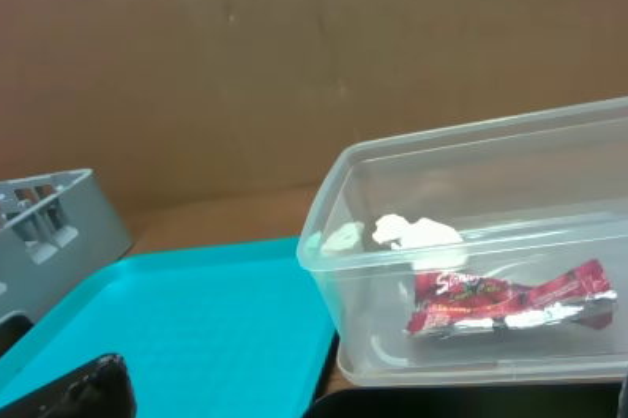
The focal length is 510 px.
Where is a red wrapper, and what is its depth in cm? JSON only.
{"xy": [467, 305], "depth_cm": 32.1}
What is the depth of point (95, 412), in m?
0.083
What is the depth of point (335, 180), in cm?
39.1
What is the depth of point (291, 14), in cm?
56.8
